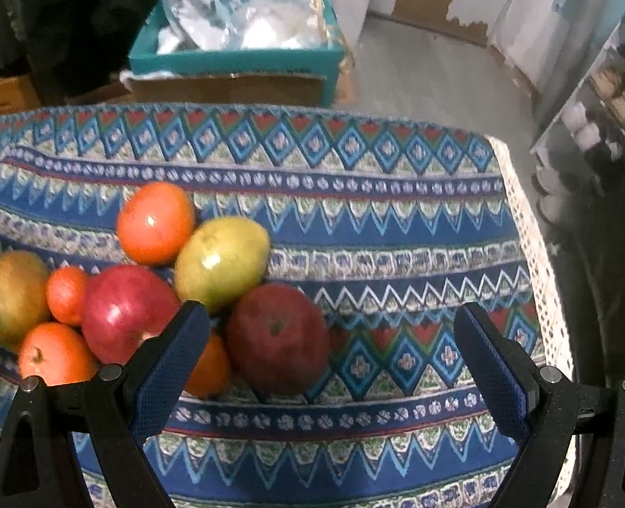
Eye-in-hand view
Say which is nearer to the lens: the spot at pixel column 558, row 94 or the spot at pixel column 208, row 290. spot at pixel column 208, row 290
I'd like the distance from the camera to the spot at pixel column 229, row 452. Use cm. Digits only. 18.9
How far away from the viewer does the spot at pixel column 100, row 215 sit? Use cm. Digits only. 25.7
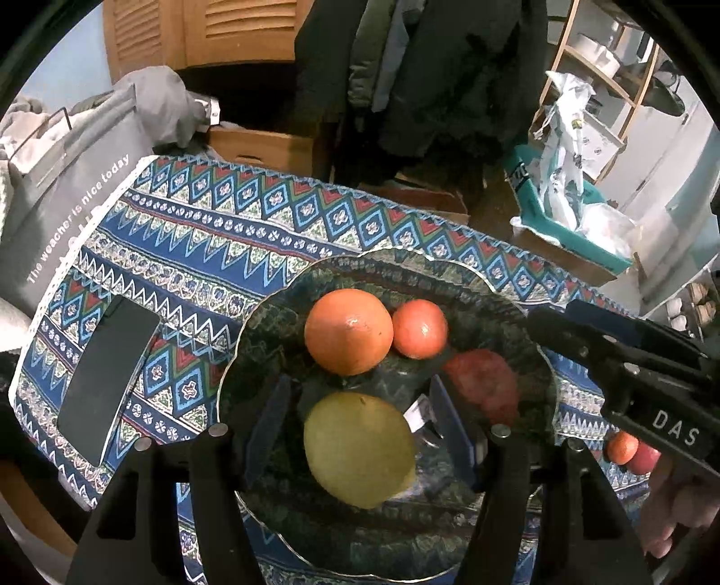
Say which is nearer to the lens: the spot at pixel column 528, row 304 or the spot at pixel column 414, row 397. spot at pixel column 414, row 397
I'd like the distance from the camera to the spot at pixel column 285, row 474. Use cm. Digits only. 16.7
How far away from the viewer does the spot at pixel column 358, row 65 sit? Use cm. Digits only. 34.3
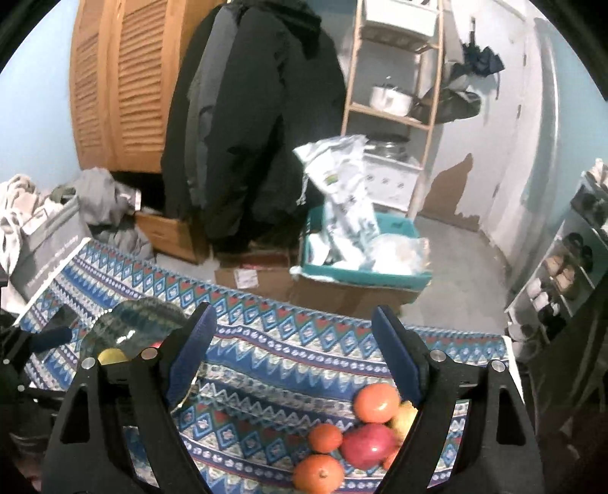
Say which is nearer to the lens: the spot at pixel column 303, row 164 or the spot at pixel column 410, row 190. spot at pixel column 303, row 164
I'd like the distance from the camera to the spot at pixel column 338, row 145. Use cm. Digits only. 54.8
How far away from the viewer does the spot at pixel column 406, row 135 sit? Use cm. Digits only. 85.9
